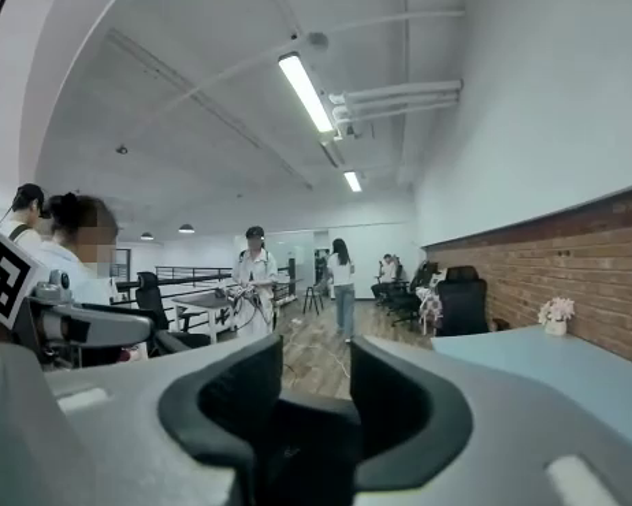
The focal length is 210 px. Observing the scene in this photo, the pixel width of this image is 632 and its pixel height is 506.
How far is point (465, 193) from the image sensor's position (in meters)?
1.981

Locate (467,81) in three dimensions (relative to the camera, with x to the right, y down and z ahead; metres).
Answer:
(1.419, -1.554, 1.286)

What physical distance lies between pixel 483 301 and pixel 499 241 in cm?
66.6

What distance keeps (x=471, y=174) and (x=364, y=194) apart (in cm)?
339.1

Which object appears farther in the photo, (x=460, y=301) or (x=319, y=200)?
(x=319, y=200)

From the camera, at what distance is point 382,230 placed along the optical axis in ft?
16.618

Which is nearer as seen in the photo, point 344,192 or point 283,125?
point 283,125

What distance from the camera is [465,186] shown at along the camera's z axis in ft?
6.392

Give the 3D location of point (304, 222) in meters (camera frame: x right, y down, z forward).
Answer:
(-0.293, -0.772, 5.118)

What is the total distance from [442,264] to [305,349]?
9.206 feet

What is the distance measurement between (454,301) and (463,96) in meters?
2.115

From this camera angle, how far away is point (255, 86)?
1737mm

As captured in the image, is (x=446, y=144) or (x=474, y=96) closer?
(x=474, y=96)

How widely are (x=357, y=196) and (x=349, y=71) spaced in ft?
11.505

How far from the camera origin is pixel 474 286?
188.5cm

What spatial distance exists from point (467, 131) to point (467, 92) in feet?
1.302

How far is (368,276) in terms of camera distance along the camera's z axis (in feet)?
17.256

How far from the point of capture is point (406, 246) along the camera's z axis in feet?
16.228

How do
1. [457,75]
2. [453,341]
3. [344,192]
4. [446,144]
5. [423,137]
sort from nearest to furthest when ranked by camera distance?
[453,341], [457,75], [446,144], [423,137], [344,192]

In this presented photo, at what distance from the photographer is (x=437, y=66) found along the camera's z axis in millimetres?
1447

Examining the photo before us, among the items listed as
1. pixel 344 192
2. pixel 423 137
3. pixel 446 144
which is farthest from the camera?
pixel 344 192

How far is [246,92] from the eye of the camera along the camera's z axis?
5.888ft

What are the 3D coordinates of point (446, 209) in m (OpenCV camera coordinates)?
(1.915, -0.605, 2.689)
